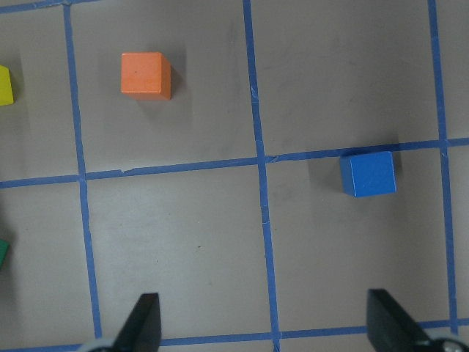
For the next grasp on the blue block at (368, 176), shift left or shift right? -> right
What's the along-axis gap between the gripper tips and the blue block at (368, 176)? Report lengths in inches. Digits only. -> 9.7
